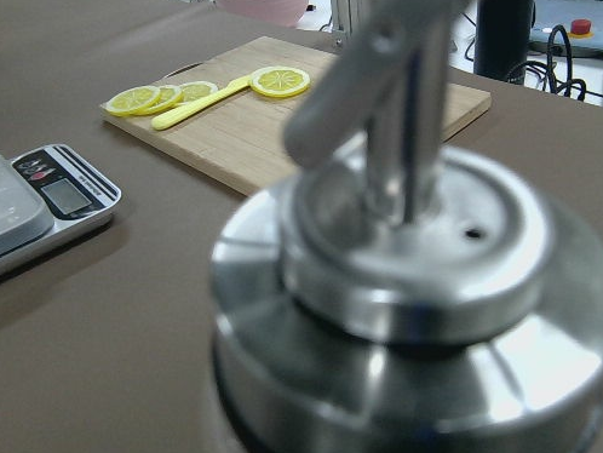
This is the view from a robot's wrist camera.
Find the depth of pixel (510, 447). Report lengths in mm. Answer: 120 millimeters.
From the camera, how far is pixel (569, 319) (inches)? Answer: 5.1 inches.
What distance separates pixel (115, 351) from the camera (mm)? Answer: 340 millimeters.
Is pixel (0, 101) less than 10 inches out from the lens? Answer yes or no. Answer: No.
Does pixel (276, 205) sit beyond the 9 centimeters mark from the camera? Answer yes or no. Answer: Yes.
